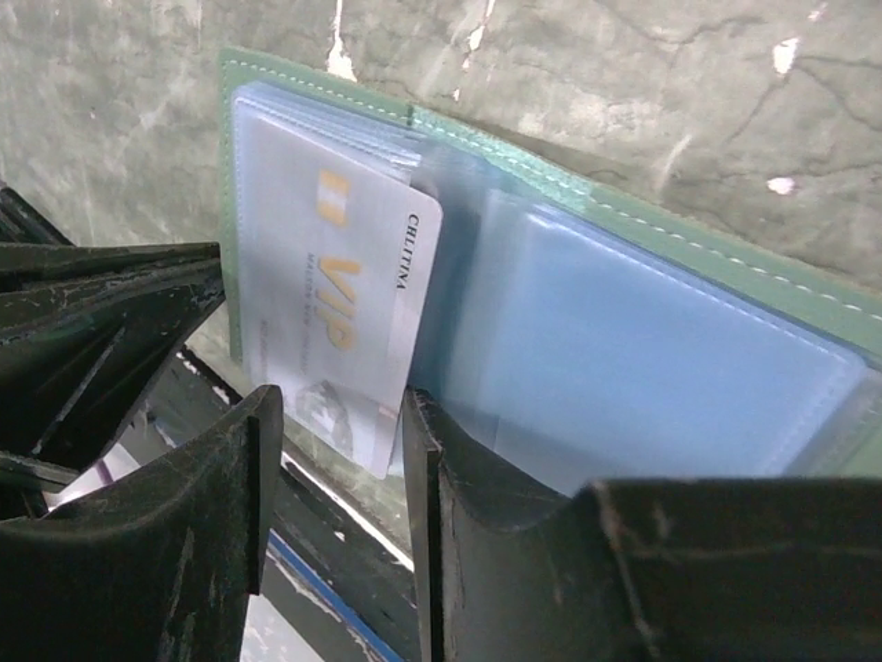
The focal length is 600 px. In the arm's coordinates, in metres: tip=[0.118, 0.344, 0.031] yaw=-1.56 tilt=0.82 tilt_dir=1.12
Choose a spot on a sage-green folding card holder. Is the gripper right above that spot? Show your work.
Sage-green folding card holder: pixel (859, 317)
Where the gripper would land: (364, 389)
Error right in the image ~ 0.087 m
Error up in the image ~ 0.050 m
Image right, in the arm's axes = (cos(yaw), sin(yaw)) = (cos(-1.56), sin(-1.56)) = (0.011, -1.000)
Image up, in the arm's axes = (-sin(yaw), cos(yaw)) = (1.000, 0.011)
Move = error right * image right + error up * image up = 0.087 * (0.011, -1.000) + 0.050 * (1.000, 0.011) = (0.051, -0.086) m
Goal = tip + move = (0.118, 0.344) + (0.051, -0.086) = (0.169, 0.258) m
Distance to move = sqrt(0.051**2 + (-0.086)**2) = 0.100 m
Lined up (within 0.02 m)? 0.100 >= 0.02, so no
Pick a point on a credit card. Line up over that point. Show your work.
Credit card: pixel (335, 224)
Where the gripper would land: (364, 389)
Error right in the image ~ -0.007 m
Error up in the image ~ 0.044 m
Image right, in the arm's axes = (cos(yaw), sin(yaw)) = (cos(-1.56), sin(-1.56)) = (0.011, -1.000)
Image up, in the arm's axes = (-sin(yaw), cos(yaw)) = (1.000, 0.011)
Move = error right * image right + error up * image up = -0.007 * (0.011, -1.000) + 0.044 * (1.000, 0.011) = (0.044, 0.007) m
Goal = tip + move = (0.118, 0.344) + (0.044, 0.007) = (0.162, 0.351) m
Distance to move = sqrt(0.044**2 + 0.007**2) = 0.045 m
Lined up before moving (within 0.02 m)? 0.045 >= 0.02, so no
